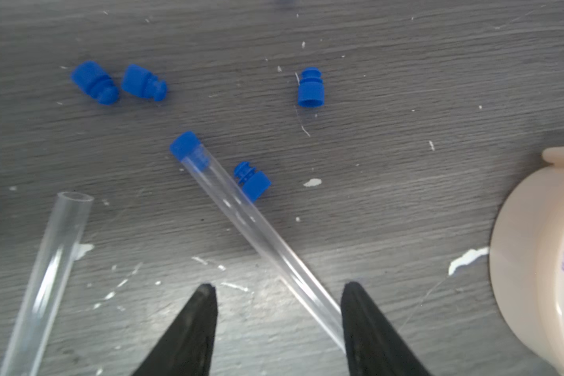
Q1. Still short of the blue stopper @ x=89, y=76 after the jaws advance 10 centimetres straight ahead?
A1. no

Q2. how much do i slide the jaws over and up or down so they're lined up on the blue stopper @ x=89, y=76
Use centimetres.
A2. 9.7 left, 5.7 up

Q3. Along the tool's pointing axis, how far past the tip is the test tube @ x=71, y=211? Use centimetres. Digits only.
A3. 5.6

